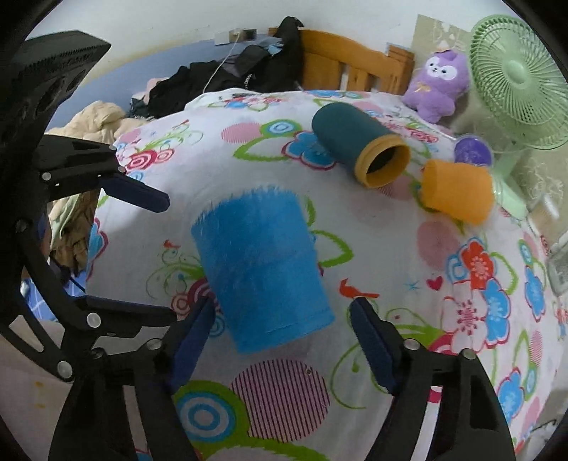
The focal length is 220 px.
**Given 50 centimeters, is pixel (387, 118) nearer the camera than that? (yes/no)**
yes

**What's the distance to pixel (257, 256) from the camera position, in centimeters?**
9.4 centimeters

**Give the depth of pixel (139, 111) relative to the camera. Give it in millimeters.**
822 millimeters

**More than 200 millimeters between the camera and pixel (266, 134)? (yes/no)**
yes

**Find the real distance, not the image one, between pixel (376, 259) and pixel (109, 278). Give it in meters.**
0.228 meters

